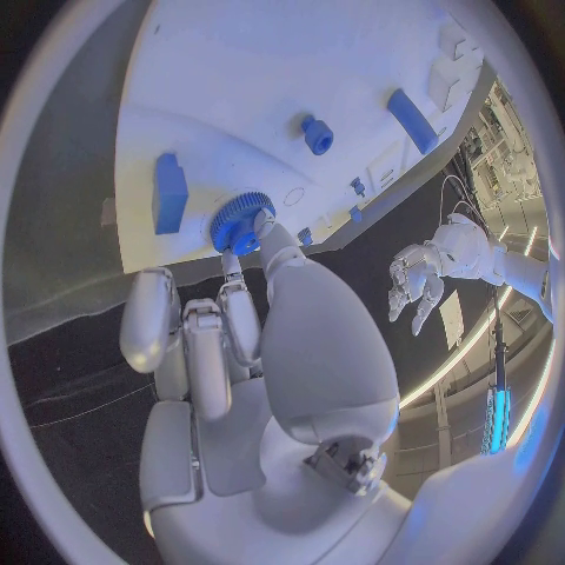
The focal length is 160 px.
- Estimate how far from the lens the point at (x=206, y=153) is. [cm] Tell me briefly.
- The point at (x=206, y=153) is at a depth of 6.3 cm.
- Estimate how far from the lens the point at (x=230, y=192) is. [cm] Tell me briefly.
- The point at (x=230, y=192) is at a depth of 9.7 cm.
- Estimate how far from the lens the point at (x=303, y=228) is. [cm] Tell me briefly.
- The point at (x=303, y=228) is at a depth of 23.9 cm.
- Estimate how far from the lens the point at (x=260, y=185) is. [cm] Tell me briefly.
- The point at (x=260, y=185) is at a depth of 10.8 cm.
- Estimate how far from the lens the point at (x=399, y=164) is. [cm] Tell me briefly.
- The point at (x=399, y=164) is at a depth of 17.9 cm.
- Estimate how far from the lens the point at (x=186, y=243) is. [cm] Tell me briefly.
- The point at (x=186, y=243) is at a depth of 11.4 cm.
